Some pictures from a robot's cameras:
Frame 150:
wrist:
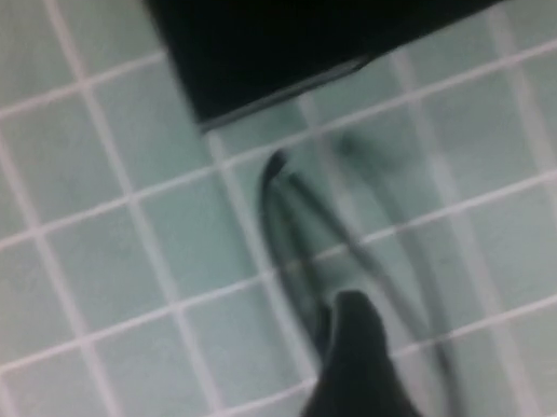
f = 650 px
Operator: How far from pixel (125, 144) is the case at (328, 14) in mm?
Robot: Around 93mm.
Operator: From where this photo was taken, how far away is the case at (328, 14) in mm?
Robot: Around 243mm.
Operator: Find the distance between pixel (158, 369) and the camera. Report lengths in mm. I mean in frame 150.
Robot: Around 260mm.
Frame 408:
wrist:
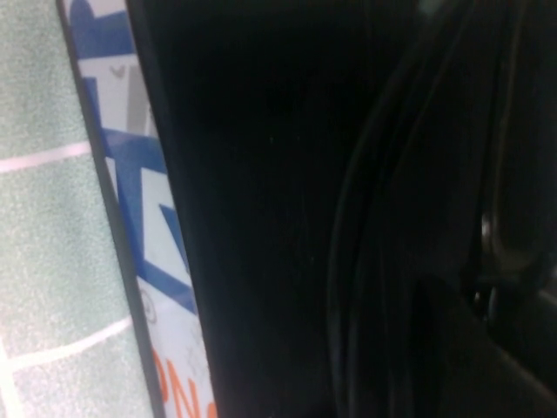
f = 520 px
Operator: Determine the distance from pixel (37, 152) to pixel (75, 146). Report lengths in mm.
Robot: Around 9mm.
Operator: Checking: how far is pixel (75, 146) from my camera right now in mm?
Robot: Around 122mm.
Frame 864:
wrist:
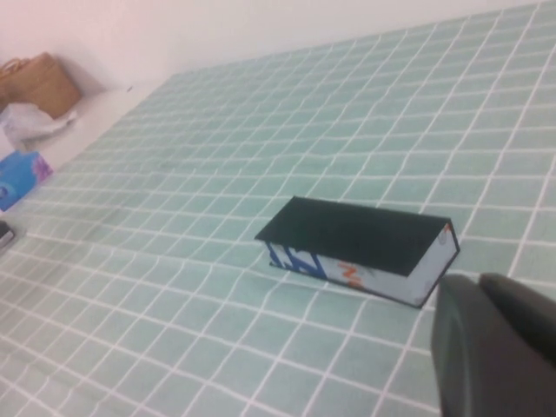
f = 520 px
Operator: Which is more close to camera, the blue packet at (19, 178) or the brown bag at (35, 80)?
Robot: The blue packet.
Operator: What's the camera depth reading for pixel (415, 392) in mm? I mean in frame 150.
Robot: Around 263mm.
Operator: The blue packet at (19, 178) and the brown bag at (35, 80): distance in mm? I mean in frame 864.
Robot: Around 495mm.
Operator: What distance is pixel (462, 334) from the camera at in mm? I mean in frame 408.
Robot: Around 88mm.
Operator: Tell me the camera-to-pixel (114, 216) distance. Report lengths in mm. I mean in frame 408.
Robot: Around 129mm.
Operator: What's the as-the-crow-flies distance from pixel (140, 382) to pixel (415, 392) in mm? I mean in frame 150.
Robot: Around 110mm.
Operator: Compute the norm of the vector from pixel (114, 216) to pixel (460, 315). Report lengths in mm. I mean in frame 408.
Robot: Around 82mm.
